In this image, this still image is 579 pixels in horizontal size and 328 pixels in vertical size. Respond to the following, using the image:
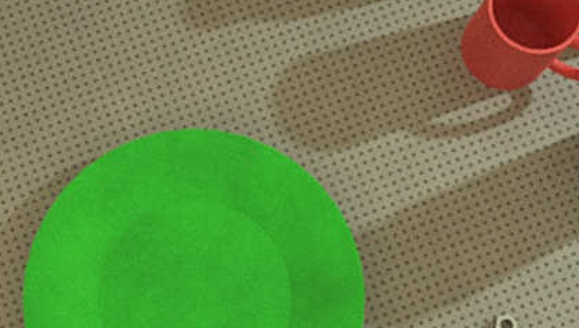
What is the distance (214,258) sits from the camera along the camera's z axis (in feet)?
2.77

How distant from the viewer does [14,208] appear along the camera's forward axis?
2.782 feet

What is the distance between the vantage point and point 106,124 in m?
0.87

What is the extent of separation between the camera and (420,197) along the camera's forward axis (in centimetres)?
87.3

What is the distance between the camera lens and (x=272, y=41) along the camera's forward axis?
35.30 inches

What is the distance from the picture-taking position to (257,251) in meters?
0.85

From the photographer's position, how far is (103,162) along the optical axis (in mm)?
842

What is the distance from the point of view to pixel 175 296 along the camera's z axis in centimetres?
83.6

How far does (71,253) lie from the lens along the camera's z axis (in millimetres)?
831
